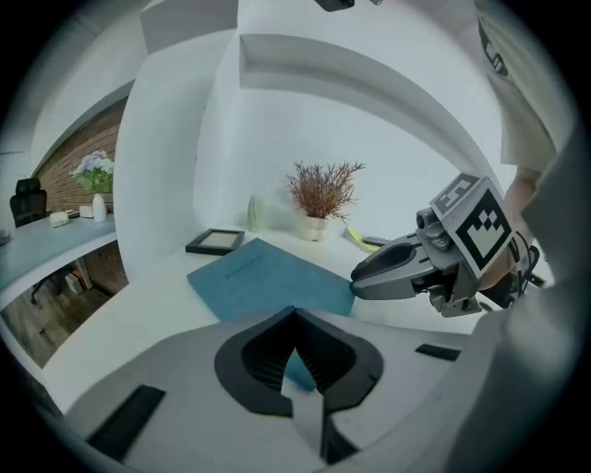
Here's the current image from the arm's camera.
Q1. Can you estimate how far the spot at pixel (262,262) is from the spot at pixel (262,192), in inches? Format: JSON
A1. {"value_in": 14}

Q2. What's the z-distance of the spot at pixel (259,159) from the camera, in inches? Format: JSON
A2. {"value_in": 18}

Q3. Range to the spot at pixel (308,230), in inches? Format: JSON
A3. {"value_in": 18}

